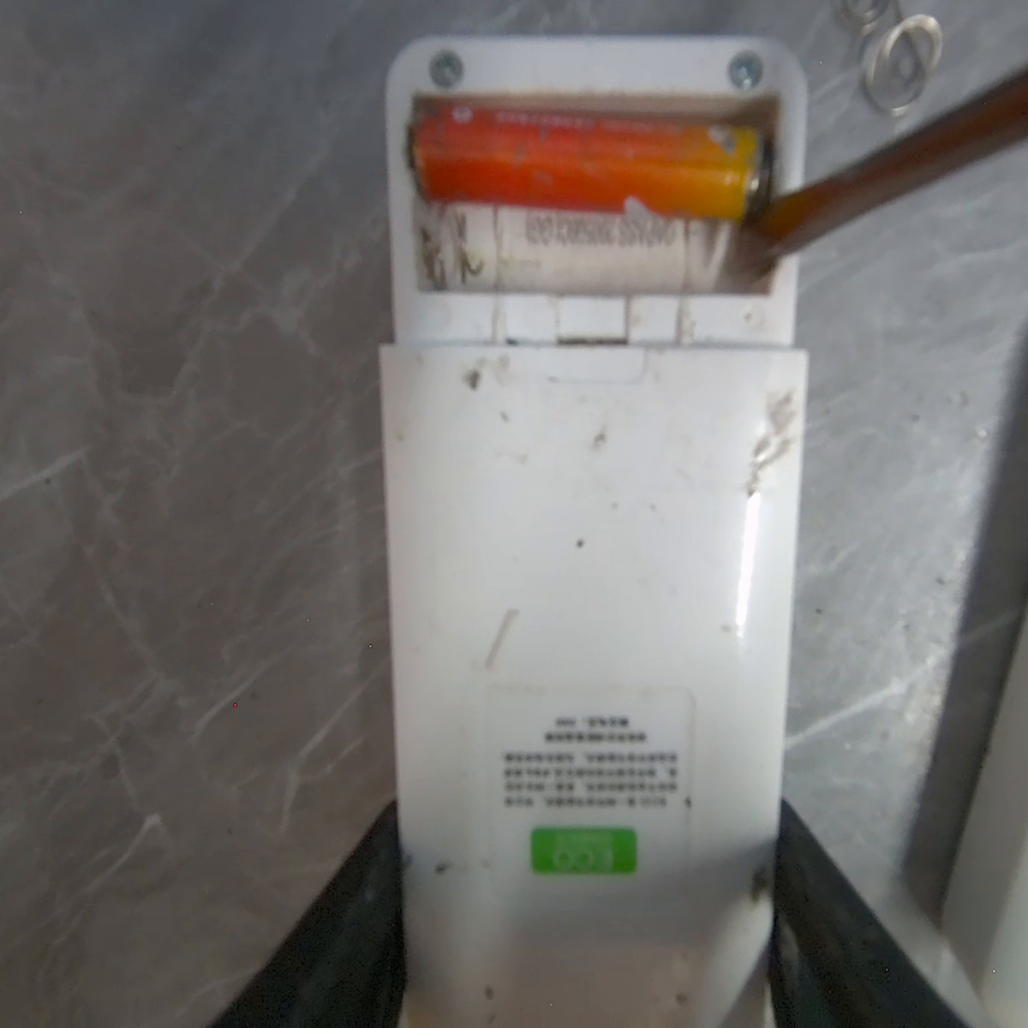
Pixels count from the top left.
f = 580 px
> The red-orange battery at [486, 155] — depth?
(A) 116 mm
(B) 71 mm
B
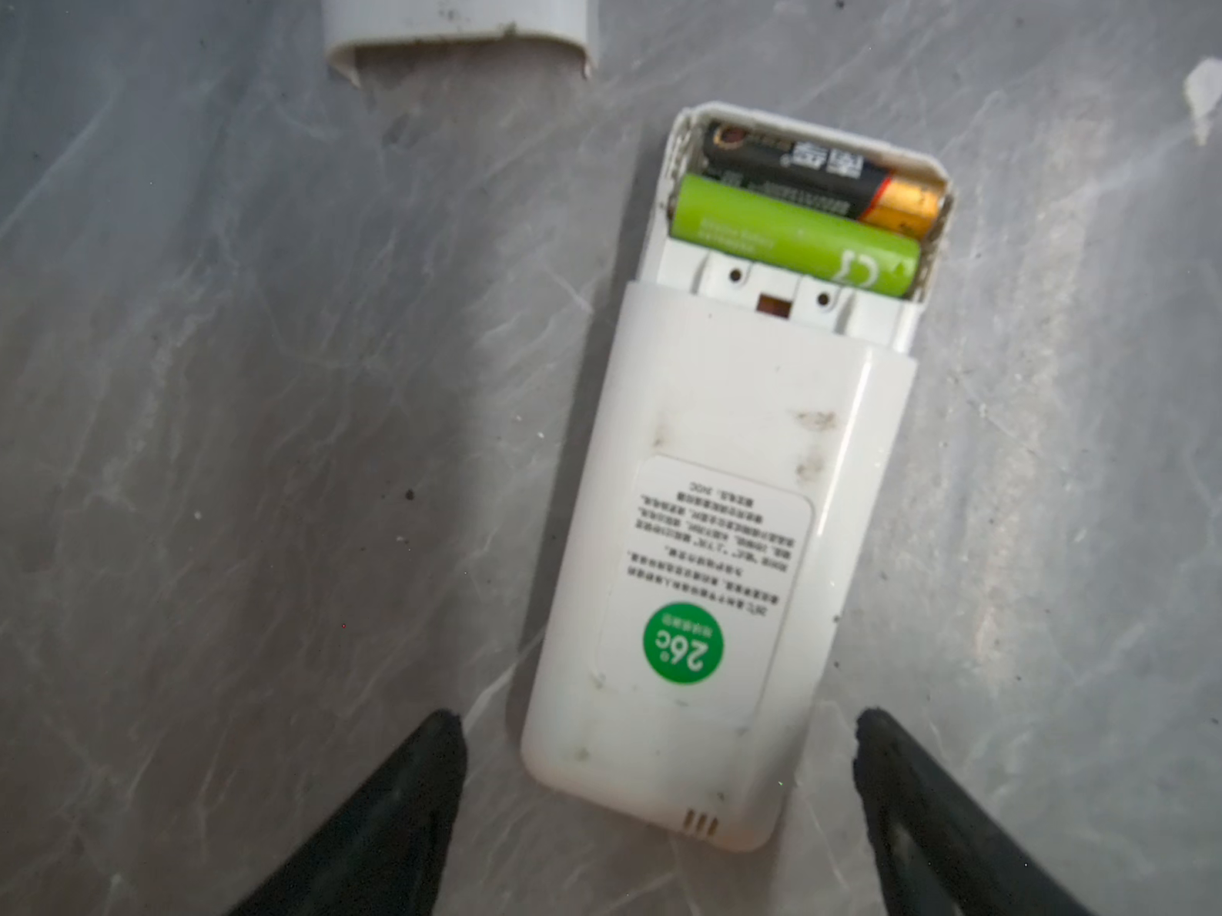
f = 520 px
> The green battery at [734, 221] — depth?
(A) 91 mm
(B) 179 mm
A
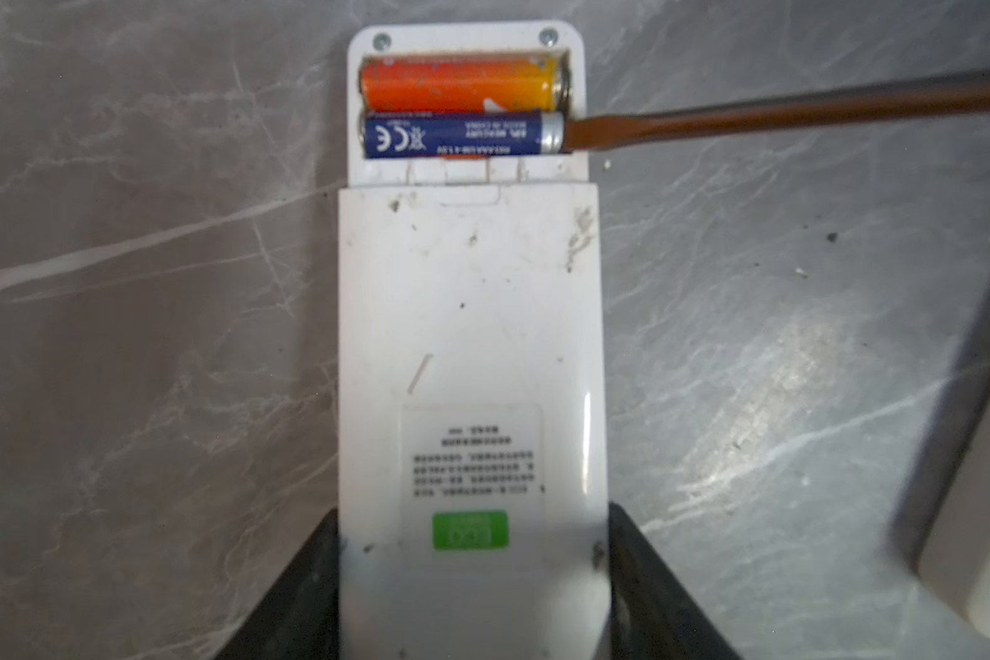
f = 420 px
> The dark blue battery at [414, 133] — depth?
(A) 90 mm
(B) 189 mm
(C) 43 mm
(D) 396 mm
A
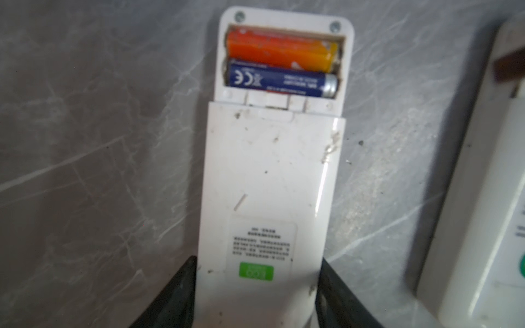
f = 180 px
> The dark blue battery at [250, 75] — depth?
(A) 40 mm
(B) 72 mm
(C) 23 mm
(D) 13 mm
B
